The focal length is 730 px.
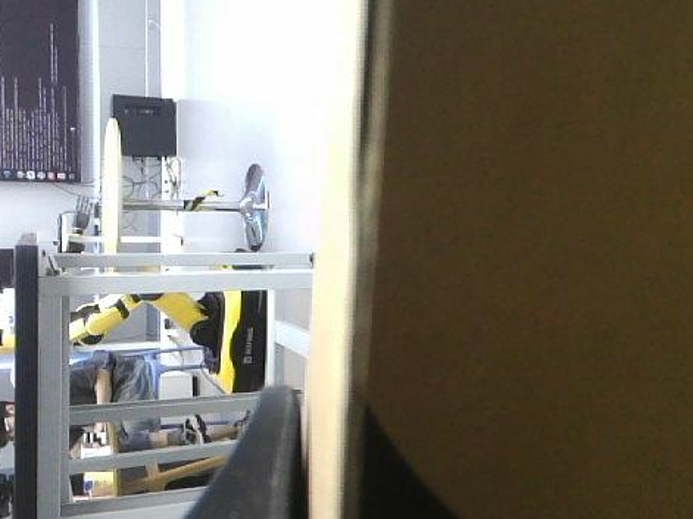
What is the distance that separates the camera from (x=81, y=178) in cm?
393.5

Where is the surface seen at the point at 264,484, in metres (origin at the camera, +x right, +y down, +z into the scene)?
(-0.010, 0.026, 0.086)

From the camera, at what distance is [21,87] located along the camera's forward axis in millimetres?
3741

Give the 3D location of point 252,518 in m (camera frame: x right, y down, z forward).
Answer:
(-0.010, 0.028, 0.079)

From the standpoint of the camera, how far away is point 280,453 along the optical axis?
0.304 feet

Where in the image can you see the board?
(576, 224)

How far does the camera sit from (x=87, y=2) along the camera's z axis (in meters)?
3.81

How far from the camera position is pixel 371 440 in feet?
0.31

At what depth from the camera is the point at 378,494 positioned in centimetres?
8.3

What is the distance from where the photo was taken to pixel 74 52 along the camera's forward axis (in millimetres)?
3816

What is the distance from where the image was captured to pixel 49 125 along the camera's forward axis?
12.526 feet
